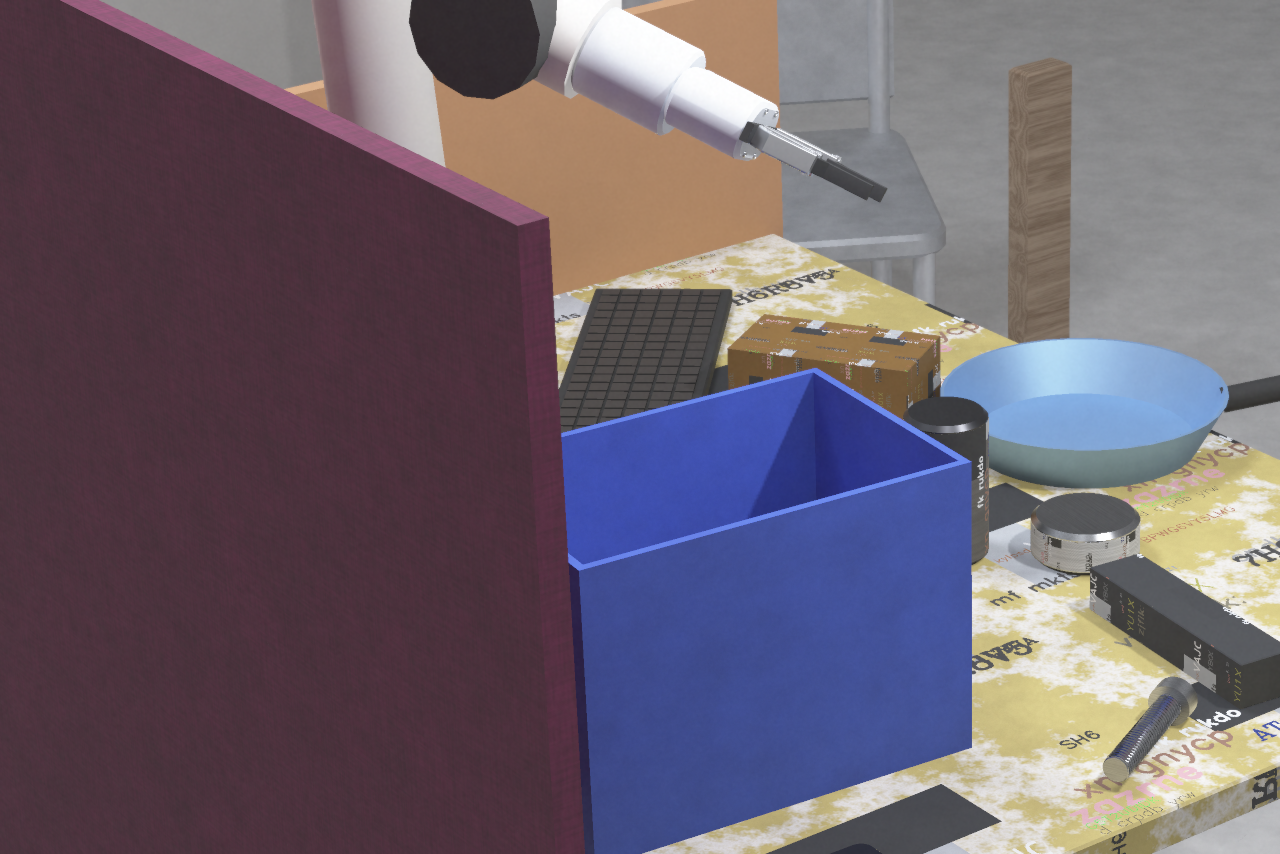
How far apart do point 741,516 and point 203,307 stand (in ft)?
1.53

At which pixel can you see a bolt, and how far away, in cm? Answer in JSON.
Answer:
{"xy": [1151, 726], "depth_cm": 231.0}

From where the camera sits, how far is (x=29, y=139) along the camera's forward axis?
232.8 cm

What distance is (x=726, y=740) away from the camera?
2231 mm

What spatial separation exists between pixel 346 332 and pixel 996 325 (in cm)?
303.1

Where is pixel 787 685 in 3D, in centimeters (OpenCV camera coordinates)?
(9.9, 17.4, 224.0)

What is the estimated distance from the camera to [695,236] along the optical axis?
3.25 m

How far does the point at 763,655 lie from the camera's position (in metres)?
2.22

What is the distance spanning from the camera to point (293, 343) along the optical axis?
80.86 inches

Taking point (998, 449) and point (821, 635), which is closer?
point (821, 635)

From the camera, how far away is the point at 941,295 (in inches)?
199.02

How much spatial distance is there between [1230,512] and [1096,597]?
21.4 centimetres

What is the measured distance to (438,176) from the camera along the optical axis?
6.103 feet

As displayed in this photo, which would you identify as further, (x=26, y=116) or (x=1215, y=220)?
(x=1215, y=220)

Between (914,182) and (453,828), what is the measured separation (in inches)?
87.91

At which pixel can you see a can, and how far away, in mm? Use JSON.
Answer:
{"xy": [1083, 532], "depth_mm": 2571}

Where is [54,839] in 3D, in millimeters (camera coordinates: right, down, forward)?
(-469, 330, 2670)

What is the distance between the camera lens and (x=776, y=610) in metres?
2.21

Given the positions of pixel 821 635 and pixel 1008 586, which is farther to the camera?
pixel 1008 586
